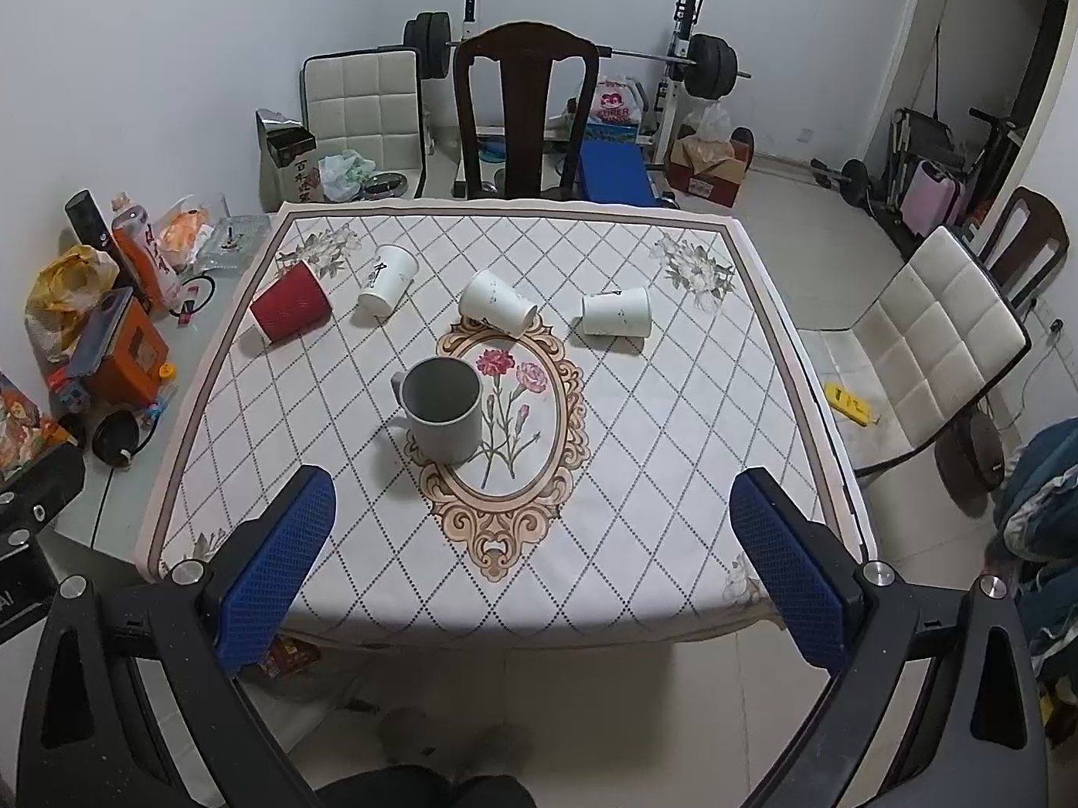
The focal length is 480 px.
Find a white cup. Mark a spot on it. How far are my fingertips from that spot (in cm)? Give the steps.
Where the fingertips would meet: pixel (535, 466), depth ≈ 12.9 cm
White cup: pixel (498, 302), depth ≈ 62.3 cm
Forward = object depth − fingertip depth = 62.3 − 12.9 = 49.4 cm
Right of the fingertips ≈ -4.4 cm
Down from the fingertips ≈ -7.9 cm
Distance = √(forward² + right² + down²) = √(49.4² + (-4.4)² + (-7.9)²) = 50.2 cm
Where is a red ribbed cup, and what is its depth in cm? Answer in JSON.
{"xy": [289, 303], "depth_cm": 59.9}
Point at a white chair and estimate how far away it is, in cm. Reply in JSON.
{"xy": [920, 342], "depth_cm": 88.0}
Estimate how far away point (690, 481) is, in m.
0.528
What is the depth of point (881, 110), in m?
2.222
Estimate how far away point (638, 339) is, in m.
0.670
